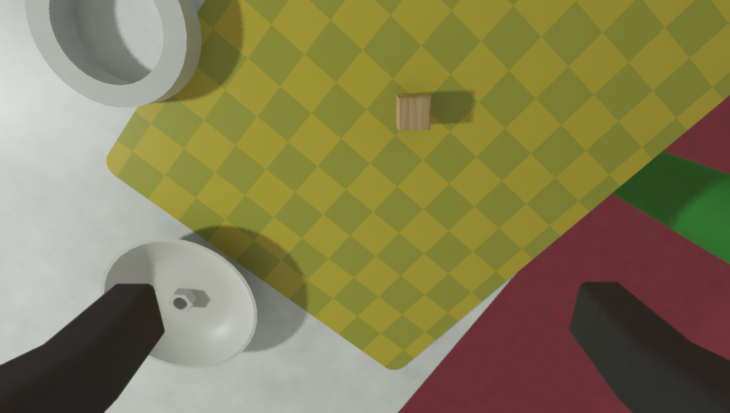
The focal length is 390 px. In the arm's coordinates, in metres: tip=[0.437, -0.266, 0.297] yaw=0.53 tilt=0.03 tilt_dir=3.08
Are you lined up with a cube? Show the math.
Cube: at (413, 112)
Going straight down, the gripper lands at: (373, 129)
Gap right in the picture ≈ 0.028 m
Gap up in the picture ≈ 0.017 m
Picture right, in the arm's axes = (cos(yaw), sin(yaw)) = (cos(0.53), sin(0.53)) = (0.863, 0.506)
Picture up, in the arm's axes = (-sin(yaw), cos(yaw)) = (-0.506, 0.863)
Move = gap right * picture right + gap up * picture up = 0.028 * (0.863, 0.506) + 0.017 * (-0.506, 0.863) = (0.016, 0.029) m
New position = tip + move = (0.437, -0.266) + (0.016, 0.029) = (0.453, -0.237) m
Length of the move = sqrt(0.016^2 + 0.029^2) = 0.033 m
Lined up (within 0.02 m)? 0.033 >= 0.02, so no
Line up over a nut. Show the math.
Nut: at (180, 305)
Going straight down, the gripper lands at: (373, 129)
Gap right in the picture ≈ -0.178 m
Gap up in the picture ≈ -0.162 m
Picture right, in the arm's axes = (cos(yaw), sin(yaw)) = (cos(0.53), sin(0.53)) = (0.863, 0.506)
Picture up, in the arm's axes = (-sin(yaw), cos(yaw)) = (-0.506, 0.863)
Move = gap right * picture right + gap up * picture up = -0.178 * (0.863, 0.506) + (-0.162) * (-0.506, 0.863) = (-0.072, -0.230) m
New position = tip + move = (0.437, -0.266) + (-0.072, -0.230) = (0.365, -0.496) m
Length of the move = sqrt((-0.072)^2 + (-0.230)^2) = 0.241 m
Lined up before the move (within 0.02 m)? 0.241 >= 0.02, so no
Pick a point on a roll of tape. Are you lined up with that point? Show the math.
Roll of tape: at (96, 81)
Going straight down, the gripper lands at: (373, 129)
Gap right in the picture ≈ -0.196 m
Gap up in the picture ≈ 0.038 m
Picture right, in the arm's axes = (cos(yaw), sin(yaw)) = (cos(0.53), sin(0.53)) = (0.863, 0.506)
Picture up, in the arm's axes = (-sin(yaw), cos(yaw)) = (-0.506, 0.863)
Move = gap right * picture right + gap up * picture up = -0.196 * (0.863, 0.506) + 0.038 * (-0.506, 0.863) = (-0.188, -0.066) m
New position = tip + move = (0.437, -0.266) + (-0.188, -0.066) = (0.249, -0.332) m
Length of the move = sqrt((-0.188)^2 + (-0.066)^2) = 0.199 m
Lined up (within 0.02 m)? 0.199 >= 0.02, so no
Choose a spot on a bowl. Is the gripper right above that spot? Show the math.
Bowl: at (213, 308)
Going straight down, the gripper lands at: (373, 129)
Gap right in the picture ≈ -0.151 m
Gap up in the picture ≈ -0.169 m
Picture right, in the arm's axes = (cos(yaw), sin(yaw)) = (cos(0.53), sin(0.53)) = (0.863, 0.506)
Picture up, in the arm's axes = (-sin(yaw), cos(yaw)) = (-0.506, 0.863)
Move = gap right * picture right + gap up * picture up = -0.151 * (0.863, 0.506) + (-0.169) * (-0.506, 0.863) = (-0.045, -0.222) m
New position = tip + move = (0.437, -0.266) + (-0.045, -0.222) = (0.392, -0.488) m
Length of the move = sqrt((-0.045)^2 + (-0.222)^2) = 0.227 m
Lined up (within 0.02 m)? 0.227 >= 0.02, so no
